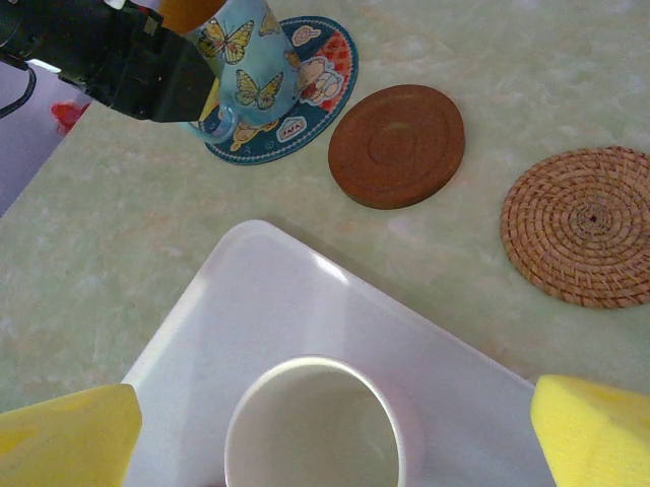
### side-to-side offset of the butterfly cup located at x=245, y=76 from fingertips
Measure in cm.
About 7.0 cm left, I think.

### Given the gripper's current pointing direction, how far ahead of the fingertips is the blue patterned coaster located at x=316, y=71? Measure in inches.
Roughly 13.9 in ahead of the tips.

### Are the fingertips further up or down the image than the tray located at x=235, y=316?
In the image, the fingertips appear further down.

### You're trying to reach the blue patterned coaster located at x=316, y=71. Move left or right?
Left for the blue patterned coaster located at x=316, y=71.

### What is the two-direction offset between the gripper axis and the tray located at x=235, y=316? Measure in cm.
It's 7.7 cm left and 11.5 cm down.

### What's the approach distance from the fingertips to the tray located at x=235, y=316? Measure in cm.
19.7 cm ahead.

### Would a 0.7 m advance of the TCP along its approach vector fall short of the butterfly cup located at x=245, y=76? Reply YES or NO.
NO

